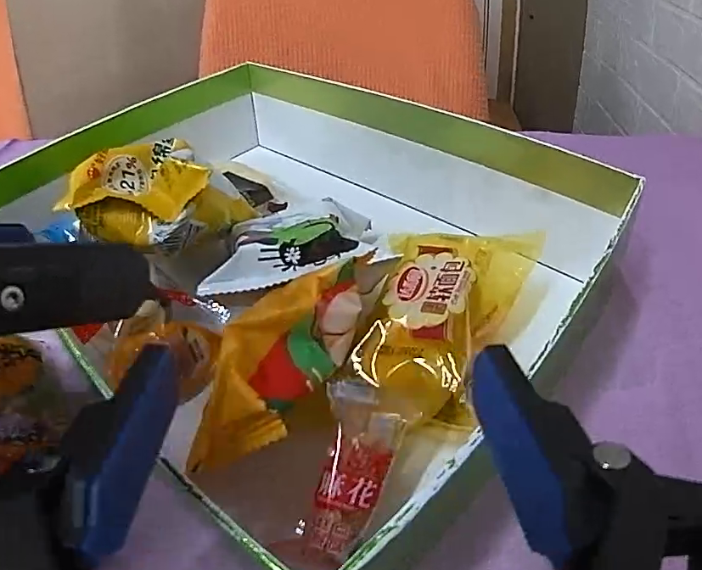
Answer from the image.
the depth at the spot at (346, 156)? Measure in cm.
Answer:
Looks like 32.2 cm.
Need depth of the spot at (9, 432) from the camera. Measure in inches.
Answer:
Estimated at 6.5 in.
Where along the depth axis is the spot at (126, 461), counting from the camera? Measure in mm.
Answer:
I'd say 84 mm.
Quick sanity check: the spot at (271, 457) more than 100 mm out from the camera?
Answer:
Yes.
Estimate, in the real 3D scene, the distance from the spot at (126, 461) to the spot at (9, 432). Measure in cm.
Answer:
approx 12.6 cm
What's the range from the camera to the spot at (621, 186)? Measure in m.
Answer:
Roughly 0.206 m from the viewpoint.
